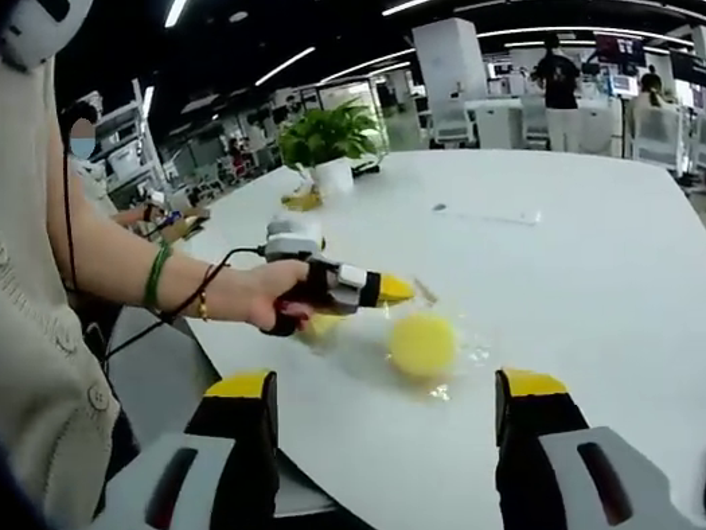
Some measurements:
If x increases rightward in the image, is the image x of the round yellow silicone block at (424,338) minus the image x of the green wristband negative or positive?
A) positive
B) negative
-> A) positive
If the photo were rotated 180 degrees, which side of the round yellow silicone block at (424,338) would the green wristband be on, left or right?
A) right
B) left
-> A) right
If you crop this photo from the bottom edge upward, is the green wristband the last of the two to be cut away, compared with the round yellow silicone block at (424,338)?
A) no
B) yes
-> B) yes
